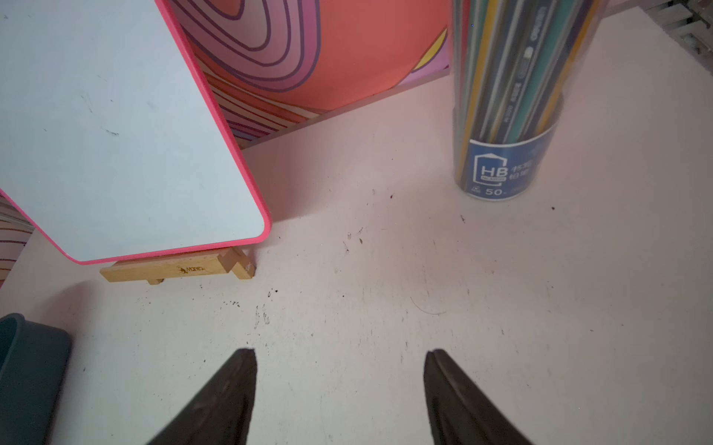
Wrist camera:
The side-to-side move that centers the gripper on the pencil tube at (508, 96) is 92 mm to the right.
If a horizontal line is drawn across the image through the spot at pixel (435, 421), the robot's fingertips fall above it.
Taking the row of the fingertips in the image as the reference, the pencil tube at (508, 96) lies above it.
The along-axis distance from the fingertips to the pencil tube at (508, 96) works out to 95 mm.
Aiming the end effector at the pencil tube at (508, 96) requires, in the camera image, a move up.
